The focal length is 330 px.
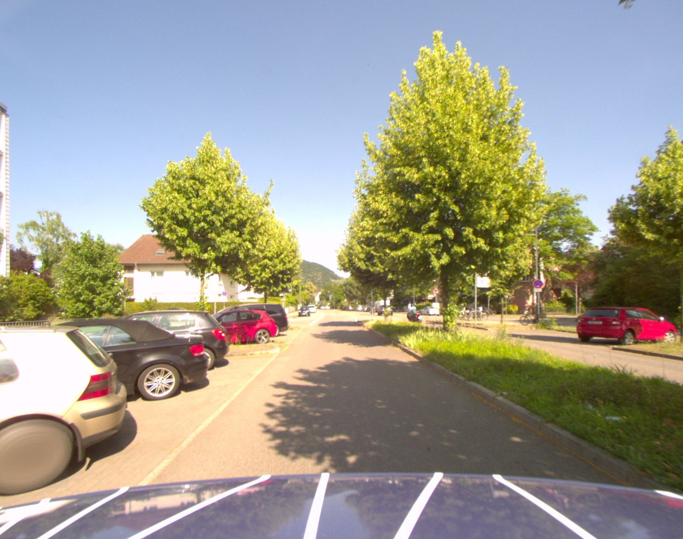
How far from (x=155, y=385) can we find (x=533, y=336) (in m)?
17.2

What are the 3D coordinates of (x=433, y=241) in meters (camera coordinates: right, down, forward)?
(2.51, -0.73, 9.57)

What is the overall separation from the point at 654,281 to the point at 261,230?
22.4m

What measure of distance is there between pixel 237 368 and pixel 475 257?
7.63m

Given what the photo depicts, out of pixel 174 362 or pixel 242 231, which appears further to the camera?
pixel 242 231

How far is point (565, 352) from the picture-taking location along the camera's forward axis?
1102cm

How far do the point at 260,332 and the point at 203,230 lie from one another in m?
5.11

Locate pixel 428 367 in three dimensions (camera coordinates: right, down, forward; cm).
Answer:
(205, 236, 789)

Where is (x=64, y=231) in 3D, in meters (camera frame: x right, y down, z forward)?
(-41.97, -5.68, 49.48)

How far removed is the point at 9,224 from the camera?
21.2m

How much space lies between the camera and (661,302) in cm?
2057

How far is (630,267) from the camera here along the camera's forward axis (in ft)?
69.1

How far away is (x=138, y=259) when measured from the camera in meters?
41.0

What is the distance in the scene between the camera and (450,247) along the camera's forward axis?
1009cm

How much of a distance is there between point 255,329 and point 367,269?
31.4 ft

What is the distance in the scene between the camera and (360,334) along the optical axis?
56.0ft

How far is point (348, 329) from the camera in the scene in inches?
799

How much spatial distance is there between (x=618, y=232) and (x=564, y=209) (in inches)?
1435

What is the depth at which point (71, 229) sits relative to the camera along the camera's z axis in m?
51.3

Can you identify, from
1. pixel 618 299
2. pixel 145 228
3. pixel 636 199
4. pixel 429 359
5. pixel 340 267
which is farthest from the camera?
pixel 618 299

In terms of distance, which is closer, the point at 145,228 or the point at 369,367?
the point at 369,367

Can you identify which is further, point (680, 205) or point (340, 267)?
point (340, 267)

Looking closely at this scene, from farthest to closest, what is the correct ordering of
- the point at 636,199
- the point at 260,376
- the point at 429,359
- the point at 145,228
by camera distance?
the point at 636,199
the point at 145,228
the point at 429,359
the point at 260,376
